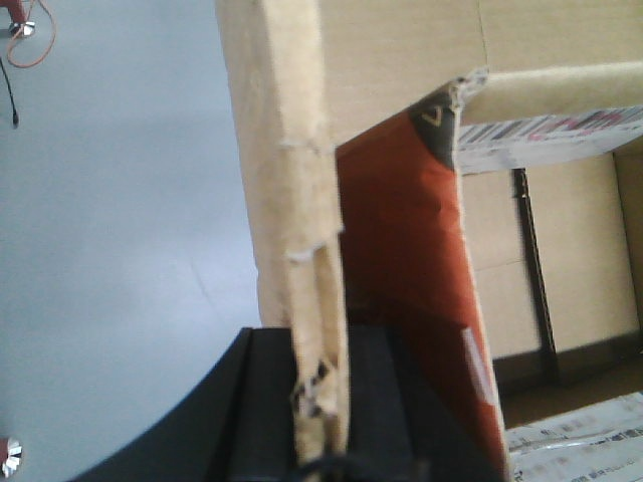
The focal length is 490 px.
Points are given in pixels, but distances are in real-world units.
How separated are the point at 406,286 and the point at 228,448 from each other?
68mm

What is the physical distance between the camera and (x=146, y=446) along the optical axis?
7.2 cm

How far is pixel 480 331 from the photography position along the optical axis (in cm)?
11.6

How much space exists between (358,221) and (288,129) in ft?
0.292

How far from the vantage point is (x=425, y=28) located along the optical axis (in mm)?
291

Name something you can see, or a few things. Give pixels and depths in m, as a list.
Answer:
- red-brown carton (402, 262): 0.131 m
- brown cardboard box (292, 151): 0.089 m

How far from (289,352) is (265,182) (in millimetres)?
35

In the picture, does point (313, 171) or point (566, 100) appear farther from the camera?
point (566, 100)

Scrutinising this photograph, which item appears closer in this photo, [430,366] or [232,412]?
[232,412]

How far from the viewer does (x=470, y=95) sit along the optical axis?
0.440 feet

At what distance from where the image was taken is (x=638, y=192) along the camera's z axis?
10.81 inches

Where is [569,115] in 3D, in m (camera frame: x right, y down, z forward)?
(0.090, -0.036, 0.174)

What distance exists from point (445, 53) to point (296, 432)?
10.24 inches

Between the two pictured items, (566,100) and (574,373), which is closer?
(566,100)

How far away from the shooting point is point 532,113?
16.2cm

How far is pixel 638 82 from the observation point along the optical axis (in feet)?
0.510

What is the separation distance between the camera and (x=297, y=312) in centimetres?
8.9

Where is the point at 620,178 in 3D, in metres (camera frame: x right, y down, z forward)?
(0.190, -0.025, 0.306)
